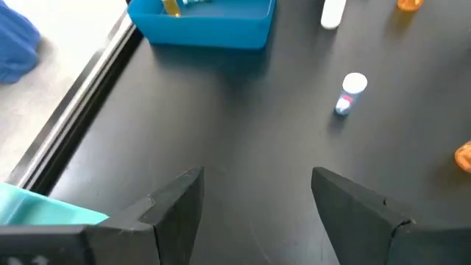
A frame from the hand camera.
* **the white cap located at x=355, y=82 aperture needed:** 3 cm
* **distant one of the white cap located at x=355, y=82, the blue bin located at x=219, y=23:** the blue bin
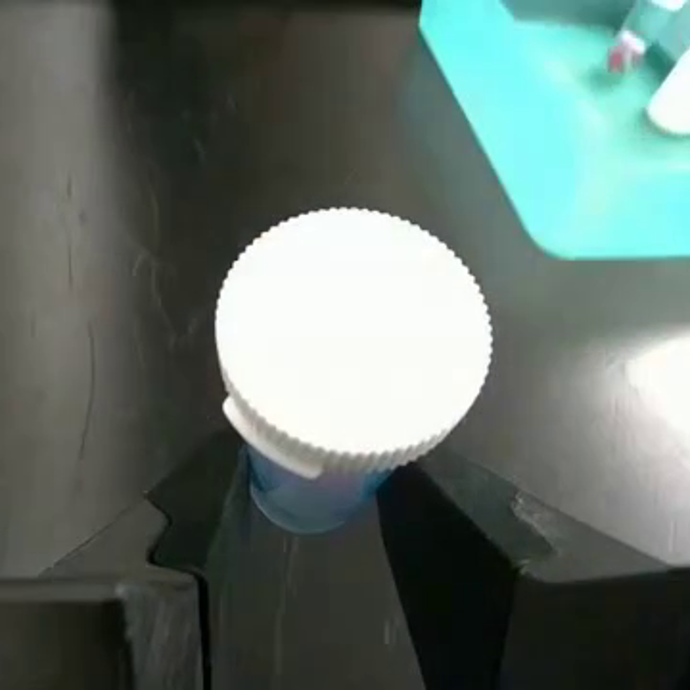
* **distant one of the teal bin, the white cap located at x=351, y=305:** the teal bin
